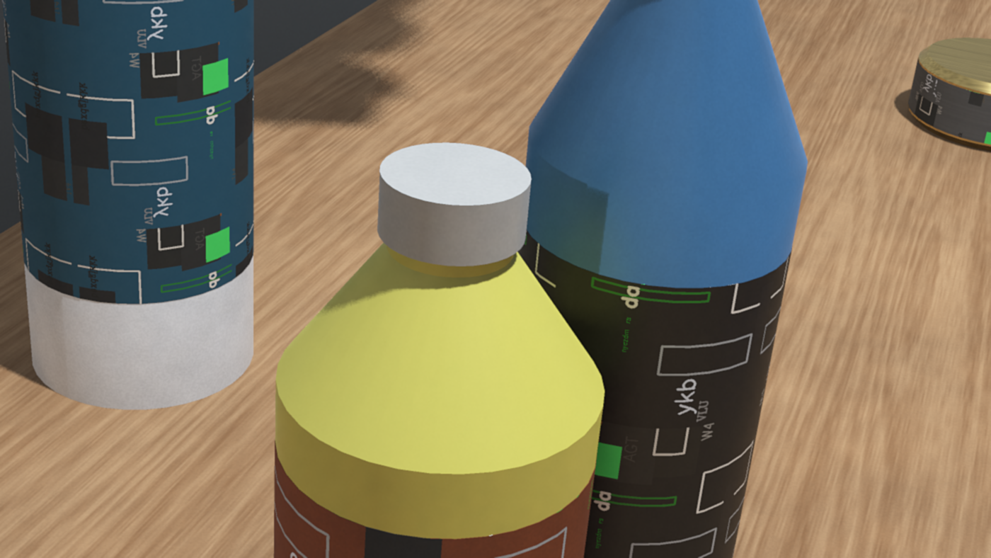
[request] Of the spot at (151, 280) and the bottle at pixel (438, 385), which has the smaller depth?
[reply] bottle at pixel (438, 385)
[request] What's the 3D distance the spot at (151, 280) to the bottle at pixel (438, 385)? Measure in cm. Digits only.
[reply] 20.7
[request] Camera-to-spot at (545, 285) range? Measure in cm. Digits only.
[reply] 34.3
[request] Depth ordering question: the spot at (258, 328) in front of the spot at (363, 340) relative to the camera? Answer yes or no.
[reply] No
[request] Along the camera's optical axis, how much farther is the spot at (81, 32) than the spot at (460, 328)? Measure in cm. Digits only.
[reply] 14.0
